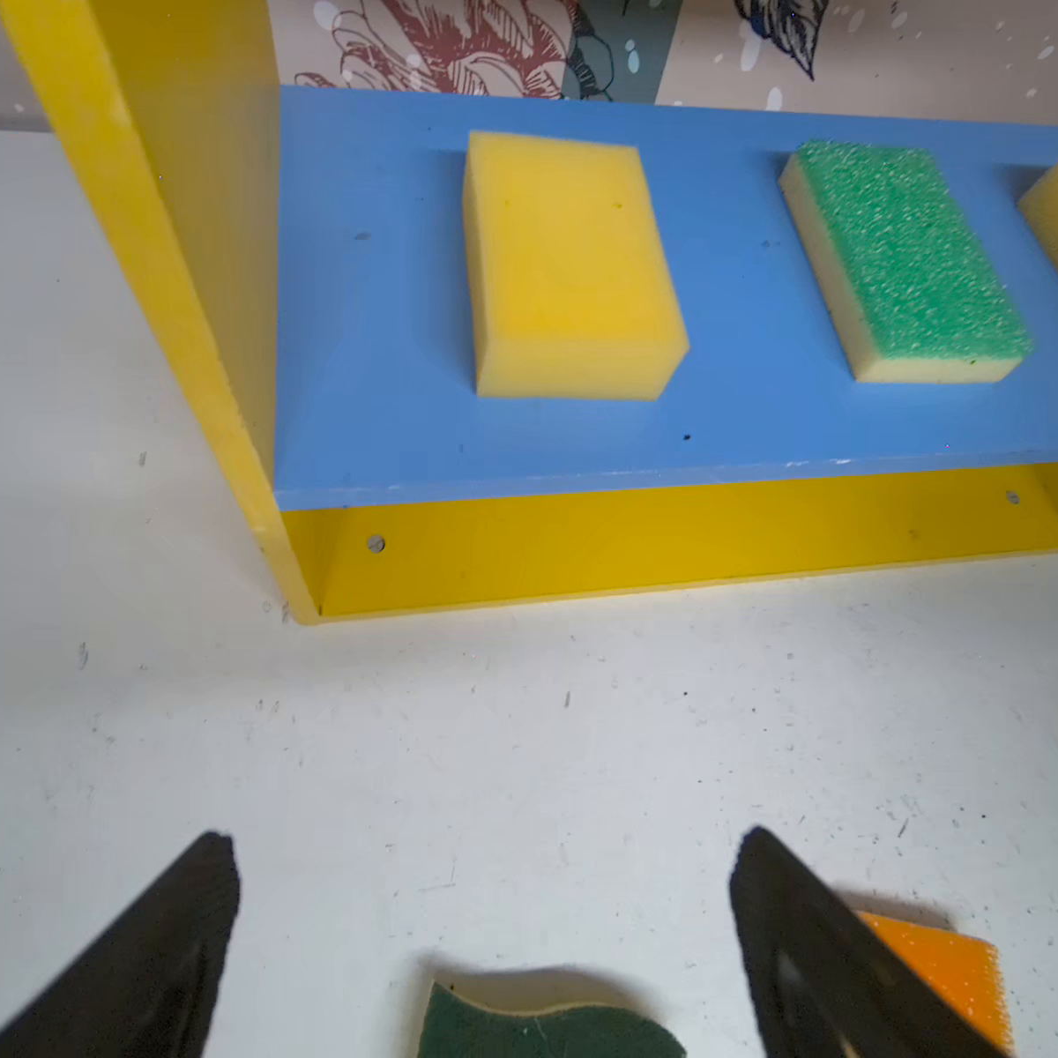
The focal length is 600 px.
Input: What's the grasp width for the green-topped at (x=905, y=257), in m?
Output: Approx. 0.072 m
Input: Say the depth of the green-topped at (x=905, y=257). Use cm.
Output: Approx. 24.8 cm
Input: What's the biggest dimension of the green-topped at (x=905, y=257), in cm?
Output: Approx. 11.3 cm
